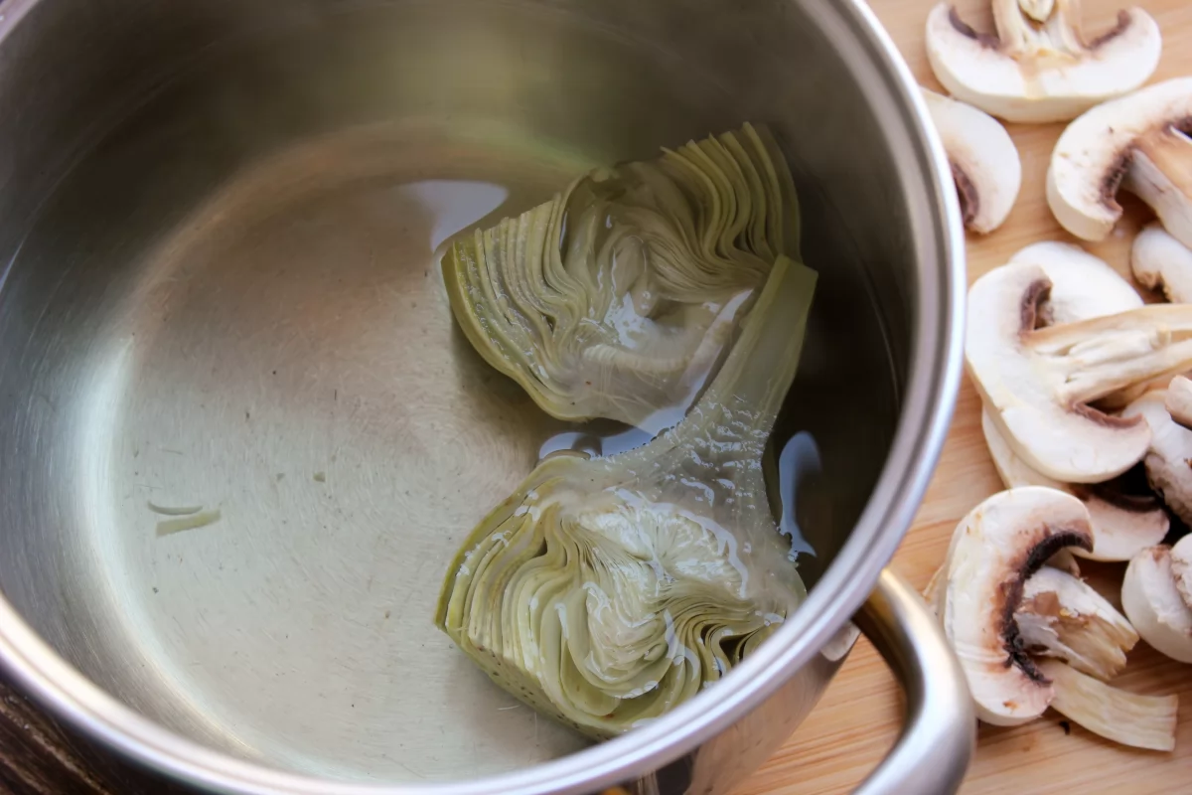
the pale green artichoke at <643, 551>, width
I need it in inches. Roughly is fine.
Close to 2 in.

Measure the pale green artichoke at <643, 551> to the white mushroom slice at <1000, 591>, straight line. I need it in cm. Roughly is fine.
I get 7 cm.

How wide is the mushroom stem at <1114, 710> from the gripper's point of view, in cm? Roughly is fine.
It measures about 1 cm.

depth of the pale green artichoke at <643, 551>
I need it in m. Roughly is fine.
I'd estimate 0.27 m.

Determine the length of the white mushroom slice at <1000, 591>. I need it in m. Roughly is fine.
Probably 0.05 m.

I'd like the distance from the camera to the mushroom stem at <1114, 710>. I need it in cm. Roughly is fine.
Estimated at 26 cm.

